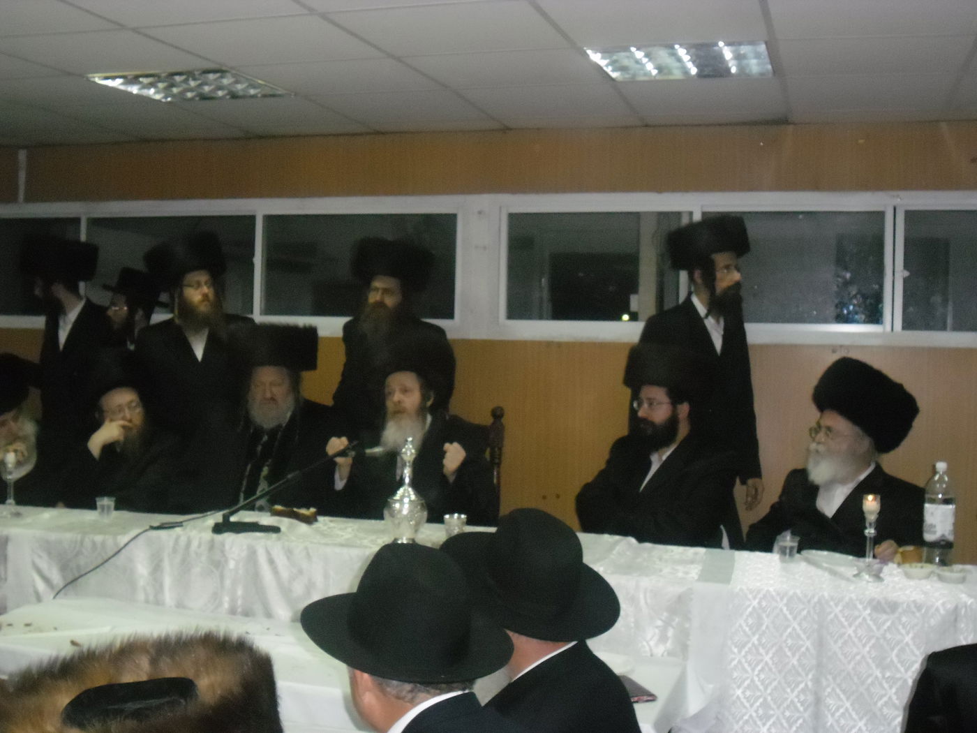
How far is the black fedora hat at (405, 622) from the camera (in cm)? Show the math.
Endpoints: (306, 634), (509, 636)
True size ≈ 33.2 cm
Apparent size = √((509 − 306)² + (636 − 634)²) = 203 px
Focal length ≈ 1240 px
Depth = focal length × true size ÷ apparent size = 1240 × 33.2 ÷ 203 = 202.8 cm
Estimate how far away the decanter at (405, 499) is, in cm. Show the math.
Endpoints: (411, 438), (397, 542)
True size ≈ 34.9 cm
Apparent size = √((411 − 397)² + (542 − 438)²) = 105 px
Depth = focal length × true size ÷ apparent size = 1240 × 34.9 ÷ 105 = 412.2 cm
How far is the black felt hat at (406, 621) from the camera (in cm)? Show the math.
Endpoints: (304, 632), (506, 632)
True size ≈ 33.0 cm
Apparent size = 506 − 304 = 202 px
Depth = focal length × true size ÷ apparent size = 1240 × 33.0 ÷ 202 = 202.6 cm
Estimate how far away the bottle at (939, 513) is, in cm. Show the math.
Endpoints: (943, 461), (936, 566)
True size ≈ 32.4 cm
Apparent size = √((943 − 936)² + (566 − 461)²) = 105 px
Depth = focal length × true size ÷ apparent size = 1240 × 32.4 ÷ 105 = 382.6 cm
